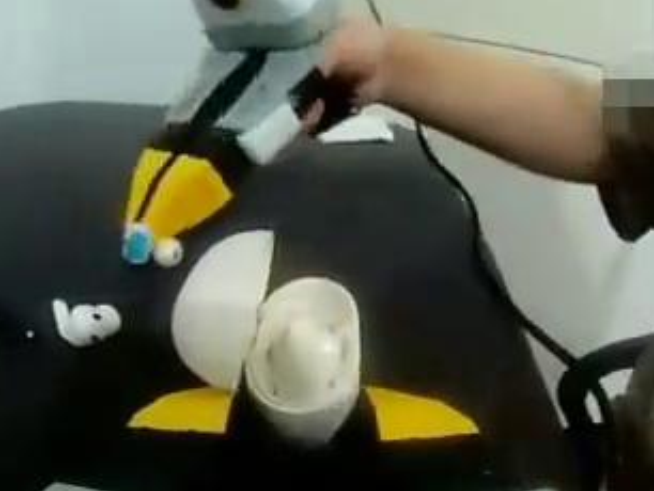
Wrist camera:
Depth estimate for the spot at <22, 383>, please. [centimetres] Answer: I'd estimate 12.2 centimetres.
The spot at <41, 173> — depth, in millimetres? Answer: About 319 millimetres from the camera.
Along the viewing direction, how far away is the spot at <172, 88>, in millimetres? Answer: Maybe 699 millimetres.
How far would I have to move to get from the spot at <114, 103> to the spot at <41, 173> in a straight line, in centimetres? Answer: About 43.6 centimetres apart.
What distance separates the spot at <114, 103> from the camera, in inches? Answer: I'd estimate 27.2 inches.
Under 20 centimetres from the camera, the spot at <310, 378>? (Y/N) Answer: Y
